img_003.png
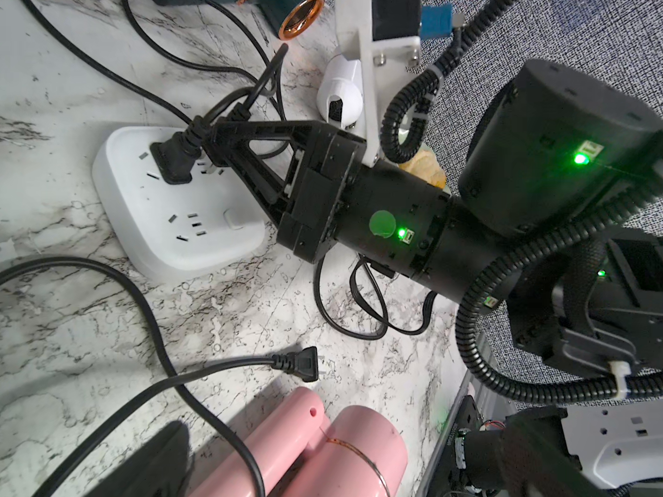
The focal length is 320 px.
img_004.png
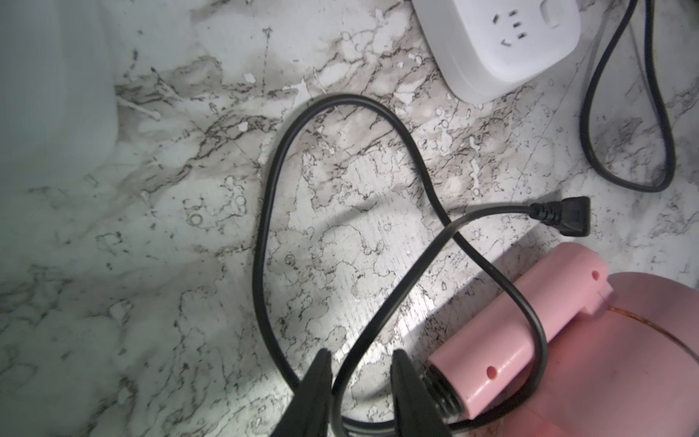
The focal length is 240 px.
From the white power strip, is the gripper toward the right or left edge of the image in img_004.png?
Left.
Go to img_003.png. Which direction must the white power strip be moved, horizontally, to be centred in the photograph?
Right.
